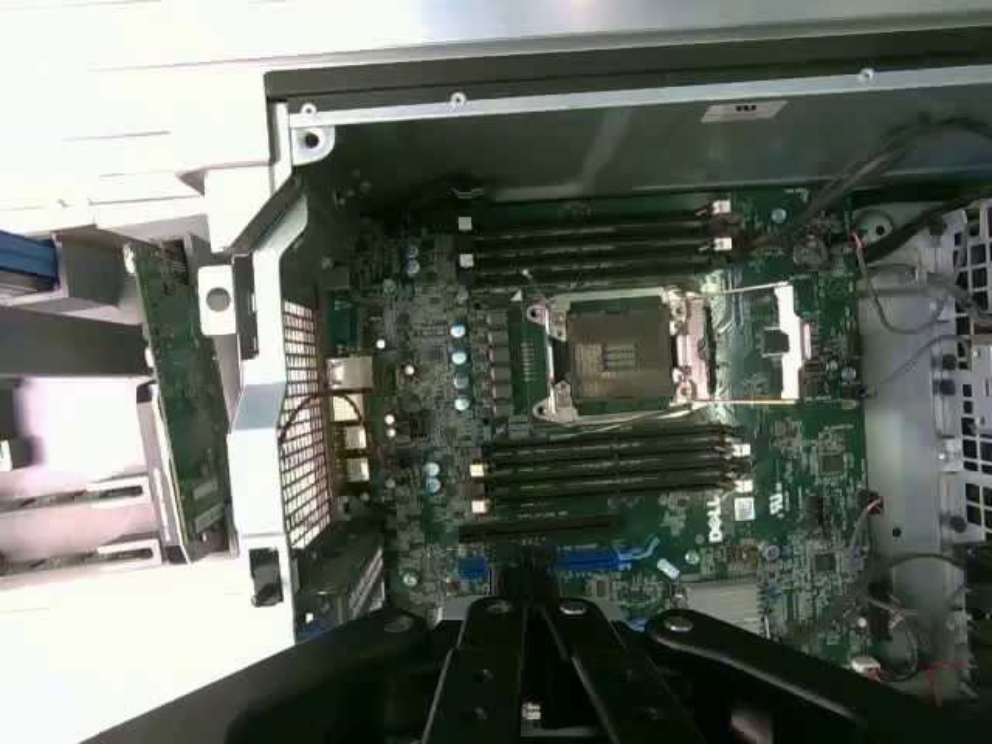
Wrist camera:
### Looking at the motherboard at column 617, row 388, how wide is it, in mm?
302mm

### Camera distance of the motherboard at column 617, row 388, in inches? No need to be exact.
14in

